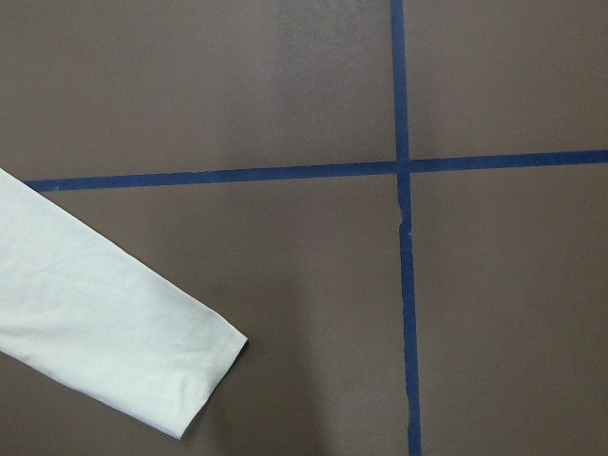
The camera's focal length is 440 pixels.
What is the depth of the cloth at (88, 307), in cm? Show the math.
Real size: about 12.4 cm
Endpoints: (45, 373), (125, 252)
Apparent size = sqrt((125 - 45)^2 + (373 - 252)^2) = 145 px
Distance = focal length * real size / apparent size = 440 * 12.4 / 145 = 37.6 cm
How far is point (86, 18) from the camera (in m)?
0.369
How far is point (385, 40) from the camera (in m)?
0.348
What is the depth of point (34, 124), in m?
0.372
